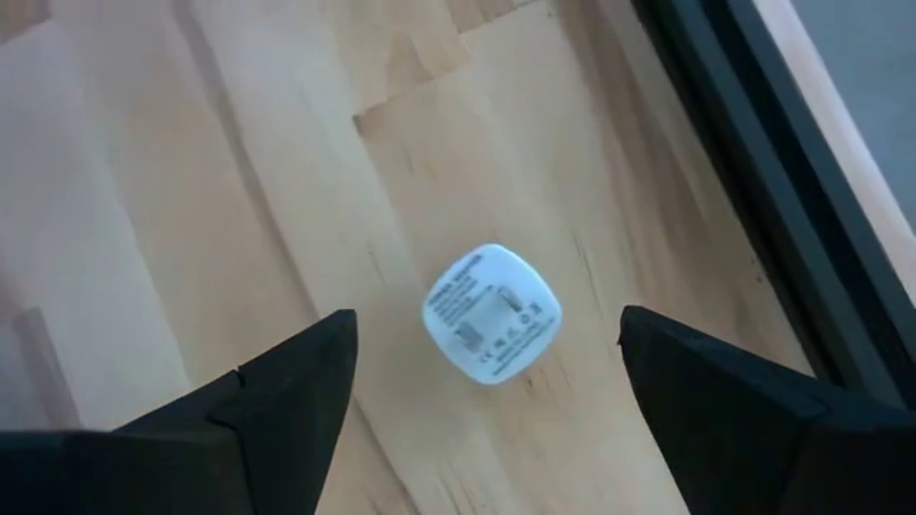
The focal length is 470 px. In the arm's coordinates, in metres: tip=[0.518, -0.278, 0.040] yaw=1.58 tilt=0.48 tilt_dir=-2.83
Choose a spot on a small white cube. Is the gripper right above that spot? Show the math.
Small white cube: pixel (491, 315)
Going straight down, the gripper lands at: (501, 331)
Offset right in the image ≈ -0.002 m
Offset up in the image ≈ 0.004 m
Image right, in the arm's axes = (cos(yaw), sin(yaw)) = (cos(1.58), sin(1.58)) = (-0.009, 1.000)
Image up, in the arm's axes = (-sin(yaw), cos(yaw)) = (-1.000, -0.009)
Move = offset right * image right + offset up * image up = -0.002 * (-0.009, 1.000) + 0.004 * (-1.000, -0.009) = (-0.004, -0.002) m
Goal = tip + move = (0.518, -0.278) + (-0.004, -0.002) = (0.514, -0.280) m
Distance to move = sqrt((-0.004)^2 + (-0.002)^2) = 0.004 m
Lined up (within 0.02 m)? 0.004 < 0.02, so yes
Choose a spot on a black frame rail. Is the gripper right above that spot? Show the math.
Black frame rail: pixel (775, 186)
Going straight down, the gripper lands at: (501, 331)
Offset right in the image ≈ 0.073 m
Offset up in the image ≈ 0.038 m
Image right, in the arm's axes = (cos(yaw), sin(yaw)) = (cos(1.58), sin(1.58)) = (-0.009, 1.000)
Image up, in the arm's axes = (-sin(yaw), cos(yaw)) = (-1.000, -0.009)
Move = offset right * image right + offset up * image up = 0.073 * (-0.009, 1.000) + 0.038 * (-1.000, -0.009) = (-0.039, 0.073) m
Goal = tip + move = (0.518, -0.278) + (-0.039, 0.073) = (0.479, -0.205) m
Distance to move = sqrt((-0.039)^2 + 0.073^2) = 0.083 m
Lined up (within 0.02 m)? 0.083 >= 0.02, so no
